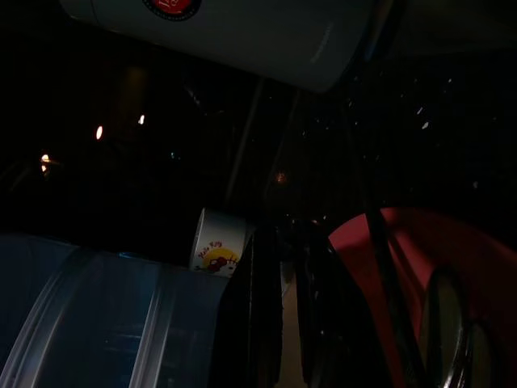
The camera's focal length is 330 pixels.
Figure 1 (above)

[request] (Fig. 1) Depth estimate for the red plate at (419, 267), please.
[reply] 14.2 cm
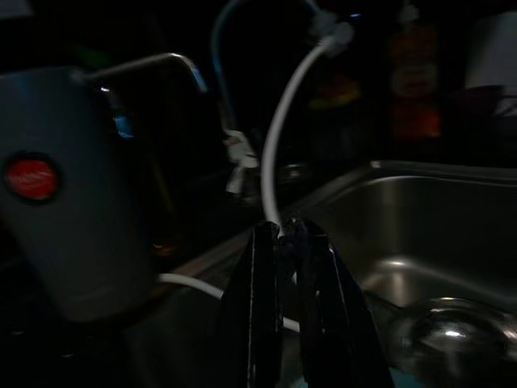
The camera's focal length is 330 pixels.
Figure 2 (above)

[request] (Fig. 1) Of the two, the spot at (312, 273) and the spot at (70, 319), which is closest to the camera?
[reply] The spot at (312, 273)
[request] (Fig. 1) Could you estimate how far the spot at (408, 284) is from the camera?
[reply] 14.9 cm
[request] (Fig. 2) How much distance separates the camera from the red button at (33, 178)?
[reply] 29.3 cm
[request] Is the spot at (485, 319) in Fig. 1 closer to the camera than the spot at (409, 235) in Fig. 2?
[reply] Yes
